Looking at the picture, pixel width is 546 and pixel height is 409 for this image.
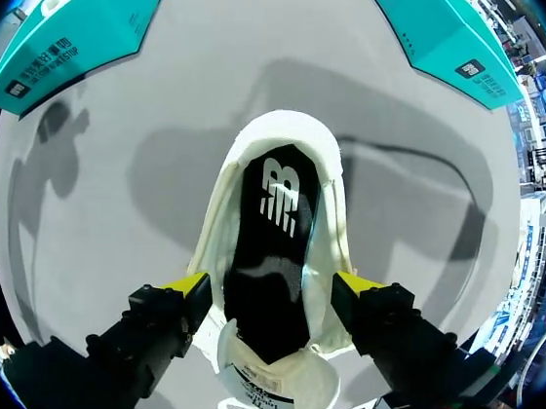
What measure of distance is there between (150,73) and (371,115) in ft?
0.906

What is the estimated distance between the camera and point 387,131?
216 millimetres

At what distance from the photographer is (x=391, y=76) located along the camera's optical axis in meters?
0.218

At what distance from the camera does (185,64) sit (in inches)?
7.37

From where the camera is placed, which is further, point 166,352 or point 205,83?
point 205,83

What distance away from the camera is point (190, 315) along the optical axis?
74 millimetres

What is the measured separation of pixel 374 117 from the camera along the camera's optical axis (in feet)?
0.702

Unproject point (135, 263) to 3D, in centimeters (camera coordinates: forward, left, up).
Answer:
(18.4, 15.1, -6.5)

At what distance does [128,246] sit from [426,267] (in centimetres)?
38.4

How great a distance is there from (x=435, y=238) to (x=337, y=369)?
9.20 inches

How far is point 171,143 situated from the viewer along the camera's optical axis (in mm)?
188

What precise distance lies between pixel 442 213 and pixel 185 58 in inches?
15.92

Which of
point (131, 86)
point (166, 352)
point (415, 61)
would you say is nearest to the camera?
point (166, 352)

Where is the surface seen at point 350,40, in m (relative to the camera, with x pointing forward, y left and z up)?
(0.211, -0.112, 0.234)

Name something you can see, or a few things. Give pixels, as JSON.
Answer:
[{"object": "white tongue", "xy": [272, 394]}, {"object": "black insole", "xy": [269, 259]}]

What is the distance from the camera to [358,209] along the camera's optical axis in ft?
0.695

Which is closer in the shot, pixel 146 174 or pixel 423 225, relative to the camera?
pixel 146 174

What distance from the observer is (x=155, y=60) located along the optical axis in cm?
18.2
